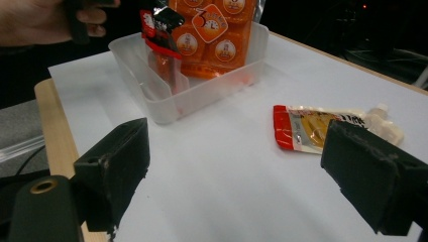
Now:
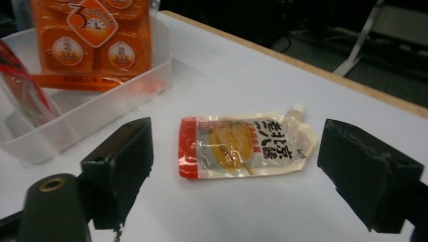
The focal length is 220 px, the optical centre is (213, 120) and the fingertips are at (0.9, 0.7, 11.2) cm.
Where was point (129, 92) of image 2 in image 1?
[230, 81]
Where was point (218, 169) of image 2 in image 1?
[310, 146]
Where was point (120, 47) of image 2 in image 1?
[226, 44]
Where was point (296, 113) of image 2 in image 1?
[380, 111]
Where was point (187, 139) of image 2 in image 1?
[281, 120]
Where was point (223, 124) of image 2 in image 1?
[312, 113]
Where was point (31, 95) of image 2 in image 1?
[173, 71]
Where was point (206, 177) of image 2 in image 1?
[300, 150]
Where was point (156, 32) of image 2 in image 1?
[255, 35]
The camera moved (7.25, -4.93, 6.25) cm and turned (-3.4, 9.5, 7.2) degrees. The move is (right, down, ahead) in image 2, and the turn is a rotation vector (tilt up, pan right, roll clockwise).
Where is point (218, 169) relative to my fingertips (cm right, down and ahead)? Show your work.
Same point in image 1: (310, 146)
Lens distortion: small
With the camera's turn undone = (310, 146) rotated by (3.4, -9.5, -7.2) degrees = (270, 122)
Parallax in x = 270 − 218 = 52 px
Pixels from centre = 270 − 213 = 57 px
Depth = (focal length × move right − pixels from centre × move ahead) ÷ parallax = (220 × 7.25 − 57 × 6.25) ÷ 52 = (1595 − 356.25) ÷ 52 = 1238.75 ÷ 52 = 23.8 cm
Right of the camera = (x − centre x) × depth ÷ focal length = (218 − 213) × 23.8 ÷ 220 = 0.5 cm
Down from the camera = (y − centre y) × depth ÷ focal length = (169 − 120) × 23.8 ÷ 220 = 5.3 cm
From the fingertips = (right, down, depth) − fingertips = (0.5, 5.3, 23.8) − (0.9, 0.7, 11.2) = (-0.4, 4.6, 12.6) cm
Between the fingers? no
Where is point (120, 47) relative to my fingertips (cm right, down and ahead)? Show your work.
Same point in image 1: (226, 44)
Lens distortion: small
With the camera's turn undone = (226, 44) rotated by (3.4, -9.5, -7.2) degrees = (179, 30)
Parallax in x = 179 − 120 = 59 px
Pixels from centre = 179 − 213 = -34 px
Depth = (focal length × move right − pixels from centre × move ahead) ÷ parallax = (220 × 7.25 − (-34) × 6.25) ÷ 59 = (1595 − (-212.5)) ÷ 59 = 1807.5 ÷ 59 = 30.6 cm
Right of the camera = (x − centre x) × depth ÷ focal length = (120 − 213) × 30.6 ÷ 220 = -12.9 cm
Down from the camera = (y − centre y) × depth ÷ focal length = (47 − 120) × 30.6 ÷ 220 = -10.2 cm
From the fingertips = (right, down, depth) − fingertips = (-12.9, -10.2, 30.6) − (0.9, 0.7, 11.2) = (-13.8, -10.9, 19.4) cm
Between the fingers? no
